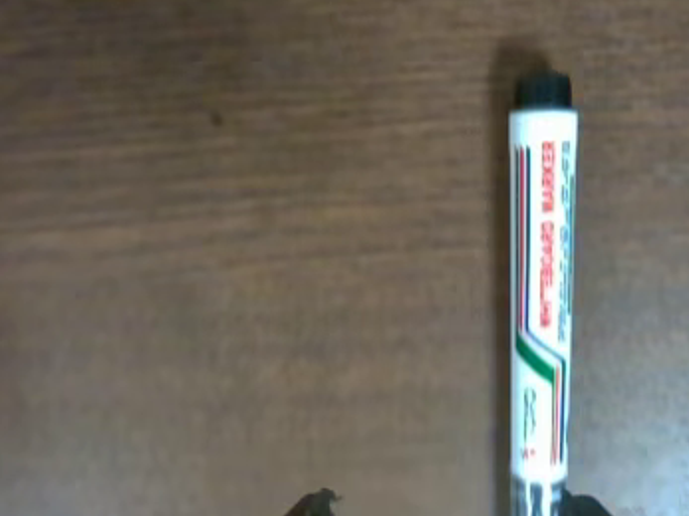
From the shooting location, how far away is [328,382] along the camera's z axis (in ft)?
0.589

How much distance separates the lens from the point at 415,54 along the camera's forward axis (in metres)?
0.163

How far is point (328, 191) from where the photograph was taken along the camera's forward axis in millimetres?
172

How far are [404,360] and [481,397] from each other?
2.4 cm

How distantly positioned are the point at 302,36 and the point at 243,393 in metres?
0.097

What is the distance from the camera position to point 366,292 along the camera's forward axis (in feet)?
0.571

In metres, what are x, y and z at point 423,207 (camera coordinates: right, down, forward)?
(0.021, -0.013, 0.168)

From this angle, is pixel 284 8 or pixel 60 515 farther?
pixel 60 515

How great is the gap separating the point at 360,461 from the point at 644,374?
0.083m

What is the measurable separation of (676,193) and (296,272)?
10.2 centimetres

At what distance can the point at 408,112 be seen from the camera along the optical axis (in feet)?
0.543

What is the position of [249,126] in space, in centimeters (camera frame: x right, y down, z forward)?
(-2.3, -3.4, 17.3)

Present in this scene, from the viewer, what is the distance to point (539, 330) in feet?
0.498

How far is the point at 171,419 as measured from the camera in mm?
190

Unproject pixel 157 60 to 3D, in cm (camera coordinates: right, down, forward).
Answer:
(-4.6, -5.0, 17.5)

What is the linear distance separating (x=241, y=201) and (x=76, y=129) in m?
0.046

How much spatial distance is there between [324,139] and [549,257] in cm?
6.5

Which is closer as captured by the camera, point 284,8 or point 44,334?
point 284,8

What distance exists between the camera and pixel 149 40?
0.575 ft

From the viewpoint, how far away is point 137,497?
0.641 feet

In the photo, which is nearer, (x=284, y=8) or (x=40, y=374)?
(x=284, y=8)
